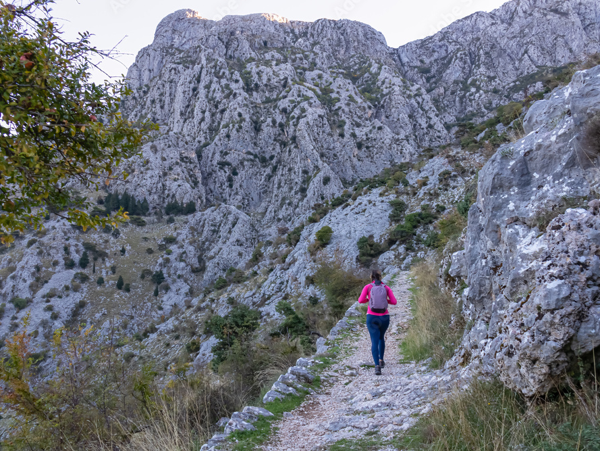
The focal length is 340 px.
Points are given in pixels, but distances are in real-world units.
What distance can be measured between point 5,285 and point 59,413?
52217 millimetres

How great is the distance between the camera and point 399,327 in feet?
30.5

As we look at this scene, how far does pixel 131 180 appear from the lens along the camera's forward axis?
60098 millimetres

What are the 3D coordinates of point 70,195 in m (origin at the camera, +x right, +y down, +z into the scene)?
(-2.90, -0.38, 4.31)

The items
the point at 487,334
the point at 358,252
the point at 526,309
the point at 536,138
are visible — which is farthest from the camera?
the point at 358,252

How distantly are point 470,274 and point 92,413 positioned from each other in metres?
5.94

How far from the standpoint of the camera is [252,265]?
3475 centimetres

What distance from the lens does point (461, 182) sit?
73.6 feet

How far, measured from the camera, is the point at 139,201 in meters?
59.3

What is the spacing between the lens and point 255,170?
60782 mm

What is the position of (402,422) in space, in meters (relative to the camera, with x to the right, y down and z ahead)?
(1.15, 2.21, 3.77)

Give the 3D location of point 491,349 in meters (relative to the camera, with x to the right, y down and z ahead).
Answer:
(1.92, 1.23, 3.36)

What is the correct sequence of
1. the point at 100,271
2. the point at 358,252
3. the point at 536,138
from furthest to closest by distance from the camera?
the point at 100,271 > the point at 358,252 > the point at 536,138

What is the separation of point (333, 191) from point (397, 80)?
32505 millimetres

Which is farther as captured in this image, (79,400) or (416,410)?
(79,400)

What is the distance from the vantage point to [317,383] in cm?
623

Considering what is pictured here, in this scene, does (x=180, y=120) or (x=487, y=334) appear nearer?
(x=487, y=334)

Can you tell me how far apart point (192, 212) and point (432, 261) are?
168 feet

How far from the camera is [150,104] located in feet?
238

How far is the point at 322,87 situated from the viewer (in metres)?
68.3

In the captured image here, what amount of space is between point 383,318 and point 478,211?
2.50 m

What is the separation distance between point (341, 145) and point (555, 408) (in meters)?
59.1

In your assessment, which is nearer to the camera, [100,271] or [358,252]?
[358,252]
